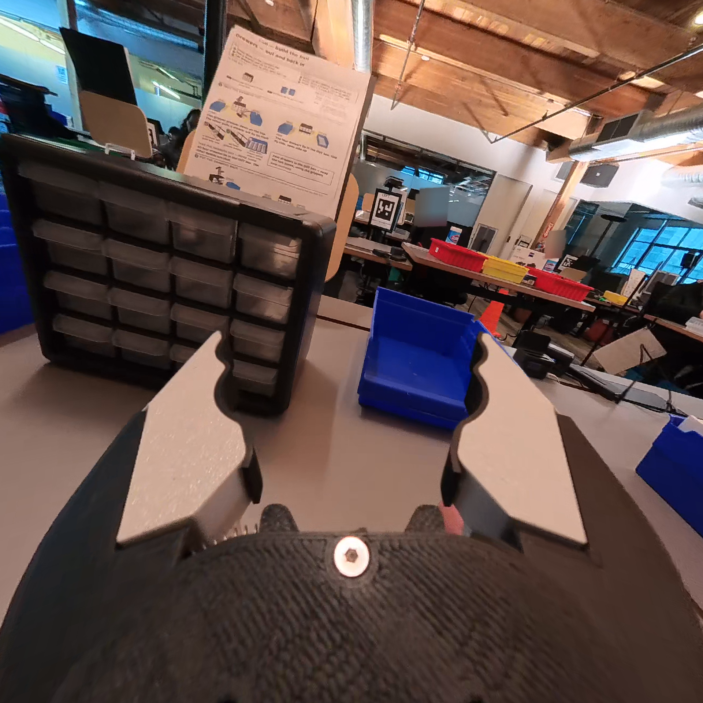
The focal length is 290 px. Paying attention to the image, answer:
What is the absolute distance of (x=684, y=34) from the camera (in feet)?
9.79

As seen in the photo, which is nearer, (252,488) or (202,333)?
(252,488)

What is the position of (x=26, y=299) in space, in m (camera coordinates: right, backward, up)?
(-0.394, -0.358, 0.063)

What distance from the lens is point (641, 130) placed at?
3722 millimetres

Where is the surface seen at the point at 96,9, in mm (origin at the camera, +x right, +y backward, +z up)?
(-4167, -4819, 5585)

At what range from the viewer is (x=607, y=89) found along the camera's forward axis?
350.6cm

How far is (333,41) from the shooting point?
412.6cm

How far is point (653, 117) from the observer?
3662 mm

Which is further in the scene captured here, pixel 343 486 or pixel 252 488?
pixel 343 486

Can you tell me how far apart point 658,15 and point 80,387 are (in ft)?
17.94

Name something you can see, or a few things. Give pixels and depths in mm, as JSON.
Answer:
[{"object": "grey table", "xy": [342, 464], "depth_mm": 309}, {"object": "cabinet", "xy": [308, 289], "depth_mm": 274}]

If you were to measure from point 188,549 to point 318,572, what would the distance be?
2.8cm

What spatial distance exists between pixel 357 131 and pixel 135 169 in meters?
0.50

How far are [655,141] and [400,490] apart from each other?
5786 mm

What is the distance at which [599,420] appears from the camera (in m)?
0.58

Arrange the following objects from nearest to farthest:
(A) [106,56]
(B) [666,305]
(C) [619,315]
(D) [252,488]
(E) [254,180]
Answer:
1. (D) [252,488]
2. (E) [254,180]
3. (A) [106,56]
4. (B) [666,305]
5. (C) [619,315]

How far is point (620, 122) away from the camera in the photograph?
4.02 m

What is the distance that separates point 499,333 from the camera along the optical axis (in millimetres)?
3740
